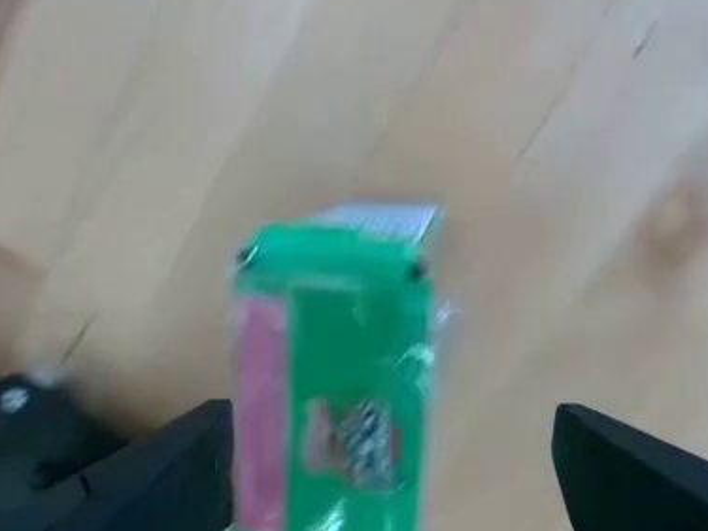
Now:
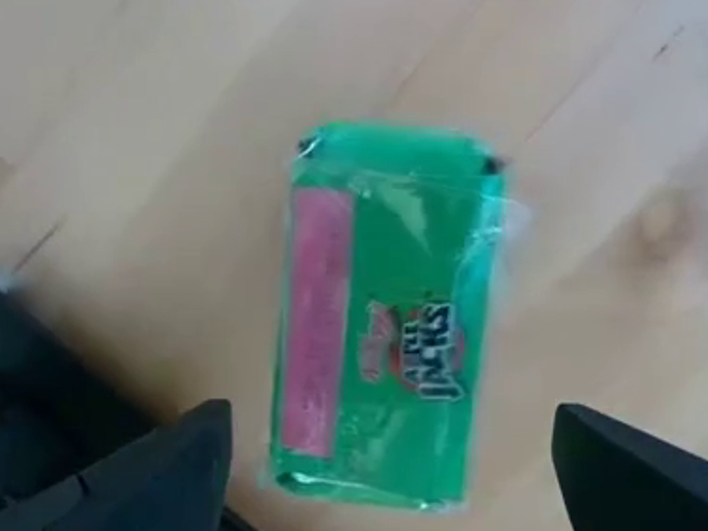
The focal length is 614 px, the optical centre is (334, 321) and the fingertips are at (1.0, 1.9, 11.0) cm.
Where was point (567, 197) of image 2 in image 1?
[569, 209]
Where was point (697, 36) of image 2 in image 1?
[673, 27]
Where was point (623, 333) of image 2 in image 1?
[656, 336]
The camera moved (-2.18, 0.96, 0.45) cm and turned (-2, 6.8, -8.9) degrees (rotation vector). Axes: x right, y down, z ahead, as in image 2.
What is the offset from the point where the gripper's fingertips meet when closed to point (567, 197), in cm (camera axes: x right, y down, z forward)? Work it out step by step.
Match in image 1: (569, 209)
Lens distortion: small
With the camera's turn undone = (569, 209) rotated by (2, -6.8, 8.9) degrees = (505, 223)
Disparity in x = 505 - 567 = -62 px
Pixels from centre = 505 - 334 = 171 px
Depth = (focal length · move right - pixels from centre · move ahead) / disparity = (614 · (-2.18) - 171 · 0.45) / (-62) = (-1338.52 - 76.95) / (-62) = -1415.47 / (-62) = 22.8 cm
Right of the camera = (x - centre x) · depth / focal length = (567 - 334) · 22.8 / 614 = 8.7 cm
Down from the camera = (y - centre y) · depth / focal length = (197 - 321) · 22.8 / 614 = -4.6 cm
Offset = (right, down, depth) - fingertips = (8.7, -4.6, 22.8) - (1.0, 1.9, 11.0) = (7.7, -6.5, 11.8) cm
Between the fingers? no
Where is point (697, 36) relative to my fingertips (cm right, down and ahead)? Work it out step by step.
Match in image 1: (673, 27)
Lens distortion: small
With the camera's turn undone = (673, 27) rotated by (2, -6.8, 8.9) degrees = (628, 67)
Disparity in x = 628 - 697 = -69 px
Pixels from centre = 628 - 334 = 294 px
Depth = (focal length · move right - pixels from centre · move ahead) / disparity = (614 · (-2.18) - 294 · 0.45) / (-69) = (-1338.52 - 132.3) / (-69) = -1470.82 / (-69) = 21.3 cm
Right of the camera ≈ 12.8 cm
Down from the camera ≈ -10.0 cm
Offset = (right, down, depth) - fingertips = (12.8, -10.0, 21.3) - (1.0, 1.9, 11.0) = (11.8, -11.9, 10.3) cm
Between the fingers? no
